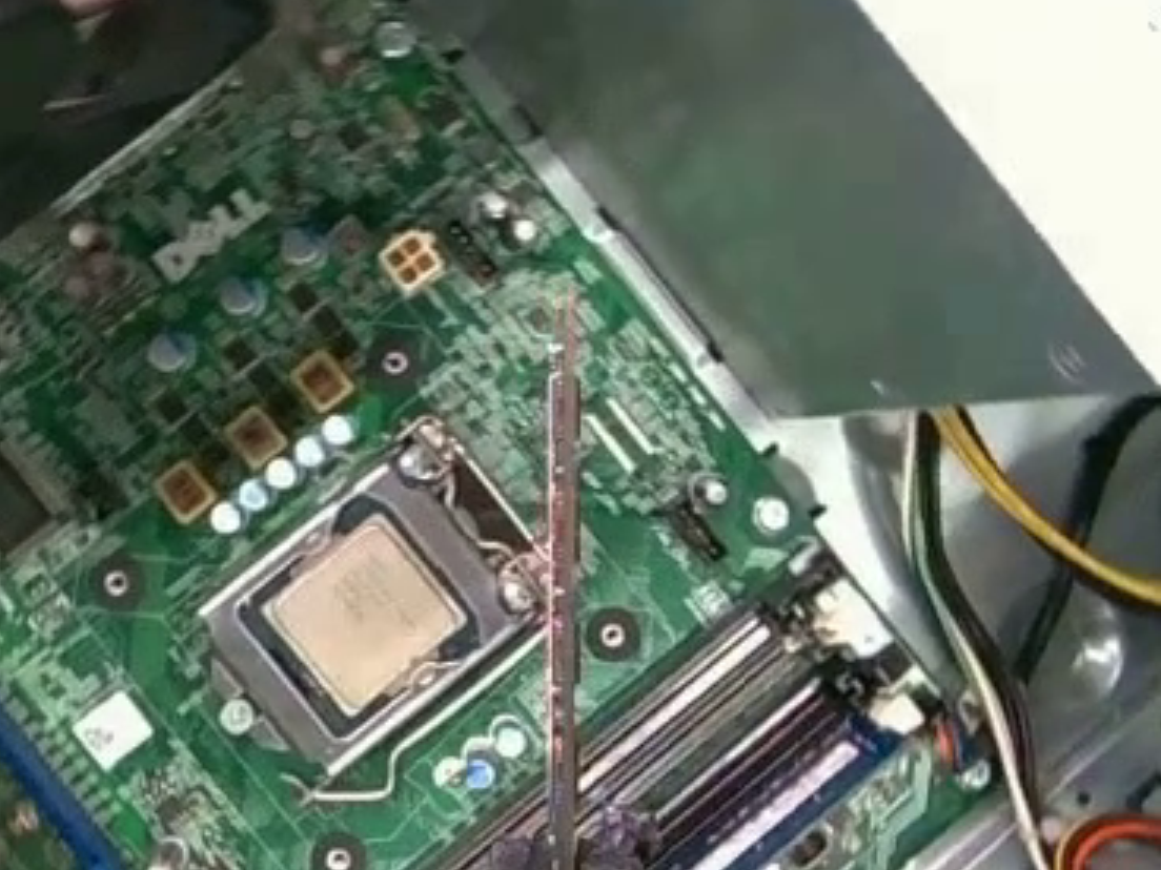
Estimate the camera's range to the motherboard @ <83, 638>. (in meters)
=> Roughly 0.264 meters.
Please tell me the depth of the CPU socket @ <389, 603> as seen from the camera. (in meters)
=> I'd say 0.262 meters.
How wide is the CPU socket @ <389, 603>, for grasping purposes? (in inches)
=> It measures about 2.6 inches.
